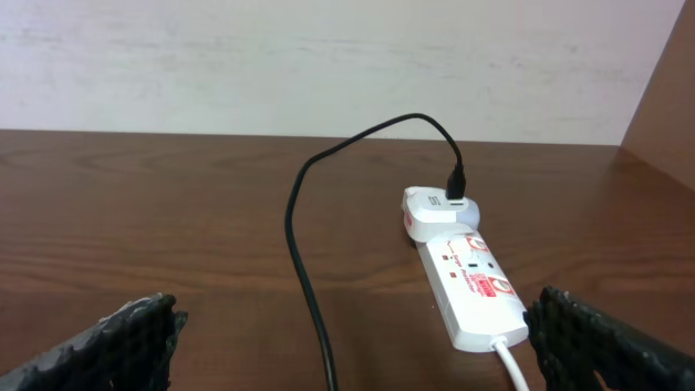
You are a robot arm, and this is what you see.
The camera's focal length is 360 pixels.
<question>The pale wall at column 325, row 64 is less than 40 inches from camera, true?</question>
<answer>Yes.</answer>
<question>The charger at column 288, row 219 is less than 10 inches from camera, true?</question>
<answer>No.</answer>
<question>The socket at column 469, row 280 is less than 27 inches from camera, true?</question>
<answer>Yes.</answer>
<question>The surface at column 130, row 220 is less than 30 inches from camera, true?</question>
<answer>Yes.</answer>
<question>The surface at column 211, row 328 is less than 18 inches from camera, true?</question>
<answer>Yes.</answer>
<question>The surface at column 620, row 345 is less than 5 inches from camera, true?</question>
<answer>Yes.</answer>
